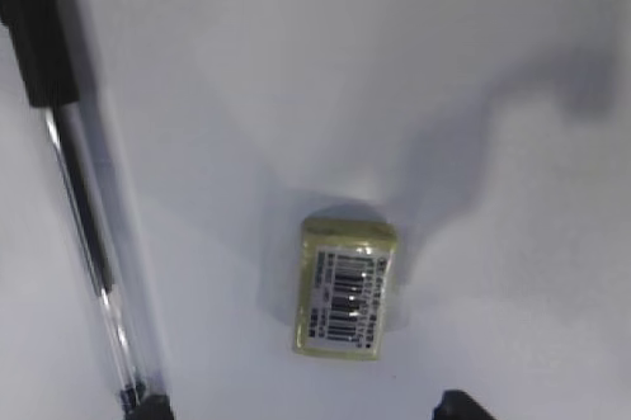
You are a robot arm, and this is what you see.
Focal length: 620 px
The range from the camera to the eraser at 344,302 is 0.147 meters.
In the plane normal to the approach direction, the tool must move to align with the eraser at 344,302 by 0.011 meters right and 0.008 meters up.
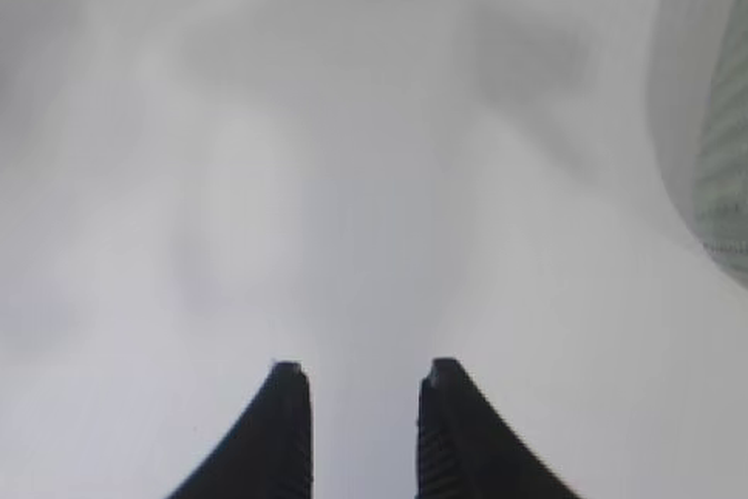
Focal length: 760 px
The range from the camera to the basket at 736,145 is 0.225 meters.
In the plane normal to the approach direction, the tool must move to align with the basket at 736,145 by 0.113 meters right and 0.001 meters up.
